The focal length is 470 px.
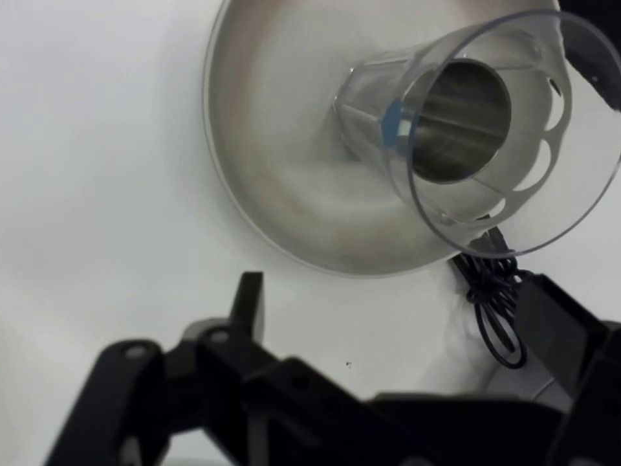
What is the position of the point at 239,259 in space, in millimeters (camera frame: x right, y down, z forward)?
(-52, 20, 343)

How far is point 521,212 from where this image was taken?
0.748 ft

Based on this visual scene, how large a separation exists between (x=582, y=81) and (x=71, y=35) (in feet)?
0.882

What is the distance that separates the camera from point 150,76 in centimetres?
29.0

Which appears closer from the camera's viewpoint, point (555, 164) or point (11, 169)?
point (555, 164)

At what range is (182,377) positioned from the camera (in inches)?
4.33

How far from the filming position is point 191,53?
0.952ft

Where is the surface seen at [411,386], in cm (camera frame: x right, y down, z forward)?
(8.9, 13.6, 42.1)

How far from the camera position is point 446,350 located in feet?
1.357

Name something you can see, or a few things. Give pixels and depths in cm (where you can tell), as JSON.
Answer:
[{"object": "bundled black cable", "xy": [497, 304]}, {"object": "cup", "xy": [398, 123], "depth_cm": 18.6}]

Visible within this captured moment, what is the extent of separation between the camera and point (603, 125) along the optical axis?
0.659 ft

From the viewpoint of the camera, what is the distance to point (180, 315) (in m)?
0.349

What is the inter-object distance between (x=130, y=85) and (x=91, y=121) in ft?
0.109

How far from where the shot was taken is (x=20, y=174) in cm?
29.3

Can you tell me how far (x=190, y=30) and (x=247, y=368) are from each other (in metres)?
0.248

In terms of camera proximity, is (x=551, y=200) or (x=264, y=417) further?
(x=551, y=200)

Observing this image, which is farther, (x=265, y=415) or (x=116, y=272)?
(x=116, y=272)

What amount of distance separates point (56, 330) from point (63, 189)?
10.4 centimetres
